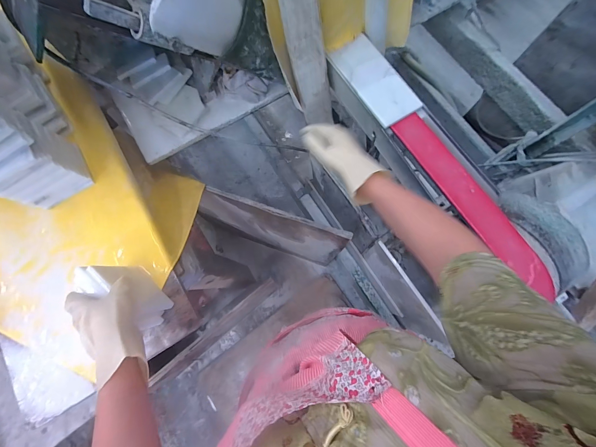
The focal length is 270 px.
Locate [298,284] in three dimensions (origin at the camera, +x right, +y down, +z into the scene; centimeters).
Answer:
(0.1, 27.9, 125.5)

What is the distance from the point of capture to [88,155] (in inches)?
21.79

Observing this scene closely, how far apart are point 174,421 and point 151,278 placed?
3.320ft

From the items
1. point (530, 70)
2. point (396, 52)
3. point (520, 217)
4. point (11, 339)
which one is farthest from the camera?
point (396, 52)

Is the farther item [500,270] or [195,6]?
[195,6]

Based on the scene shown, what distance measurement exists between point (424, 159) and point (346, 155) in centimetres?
20.9

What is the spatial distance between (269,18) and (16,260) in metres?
0.65

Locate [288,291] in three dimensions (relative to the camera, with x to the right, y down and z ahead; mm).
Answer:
(-45, 316, 1263)

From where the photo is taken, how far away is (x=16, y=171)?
427 mm

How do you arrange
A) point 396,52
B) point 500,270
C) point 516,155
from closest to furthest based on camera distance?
1. point 500,270
2. point 516,155
3. point 396,52

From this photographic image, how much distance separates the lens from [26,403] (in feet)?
1.43

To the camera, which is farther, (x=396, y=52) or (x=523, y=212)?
(x=396, y=52)

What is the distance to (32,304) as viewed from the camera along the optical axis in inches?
18.92

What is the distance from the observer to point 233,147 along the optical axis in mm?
1465

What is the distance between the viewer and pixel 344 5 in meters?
0.55

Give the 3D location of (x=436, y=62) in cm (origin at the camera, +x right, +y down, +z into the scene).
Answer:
(78.9, -91.4, 155.3)

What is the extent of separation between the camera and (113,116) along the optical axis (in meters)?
0.74

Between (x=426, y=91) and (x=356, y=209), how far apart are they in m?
0.92

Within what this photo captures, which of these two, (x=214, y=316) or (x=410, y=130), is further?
(x=214, y=316)

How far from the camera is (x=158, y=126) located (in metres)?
0.64

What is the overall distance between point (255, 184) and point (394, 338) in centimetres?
119.7

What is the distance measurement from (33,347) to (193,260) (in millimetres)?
288

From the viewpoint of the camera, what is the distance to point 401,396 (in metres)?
0.19
